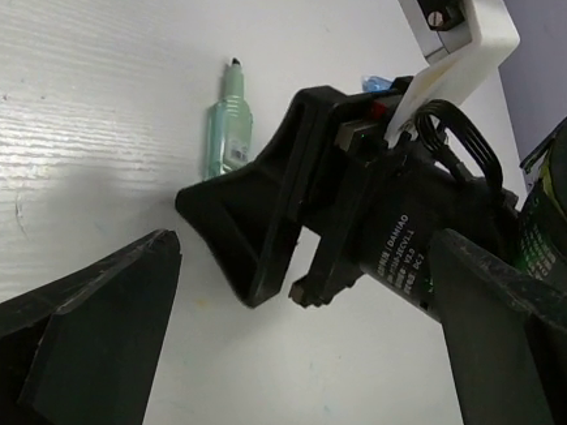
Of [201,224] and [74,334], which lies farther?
[201,224]

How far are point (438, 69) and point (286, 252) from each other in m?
0.10

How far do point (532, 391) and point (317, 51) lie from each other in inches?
13.96

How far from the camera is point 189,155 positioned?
28.4cm

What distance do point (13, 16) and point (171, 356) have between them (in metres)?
0.17

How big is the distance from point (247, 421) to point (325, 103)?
0.589ft

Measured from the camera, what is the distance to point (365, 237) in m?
0.21

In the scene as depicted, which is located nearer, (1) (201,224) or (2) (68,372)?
(2) (68,372)

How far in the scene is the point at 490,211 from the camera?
184 mm

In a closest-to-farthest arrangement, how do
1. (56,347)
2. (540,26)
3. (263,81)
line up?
(56,347)
(263,81)
(540,26)

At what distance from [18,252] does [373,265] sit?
0.14 metres

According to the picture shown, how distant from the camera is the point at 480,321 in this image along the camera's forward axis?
0.332ft

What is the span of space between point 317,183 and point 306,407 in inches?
6.66

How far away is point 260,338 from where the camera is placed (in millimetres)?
294

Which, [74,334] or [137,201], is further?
[137,201]

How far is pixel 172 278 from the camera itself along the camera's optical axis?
147mm

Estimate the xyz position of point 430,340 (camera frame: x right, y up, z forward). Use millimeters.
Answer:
(125, -108, 428)

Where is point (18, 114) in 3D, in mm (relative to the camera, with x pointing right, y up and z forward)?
(-112, 42, 223)

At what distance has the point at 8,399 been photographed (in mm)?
75

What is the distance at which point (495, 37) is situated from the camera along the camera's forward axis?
6.77 inches

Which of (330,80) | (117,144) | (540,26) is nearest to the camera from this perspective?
(117,144)

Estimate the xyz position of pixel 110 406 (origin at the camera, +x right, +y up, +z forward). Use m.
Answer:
(-0.035, -0.039, 0.108)

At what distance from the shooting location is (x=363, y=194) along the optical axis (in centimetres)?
19.2
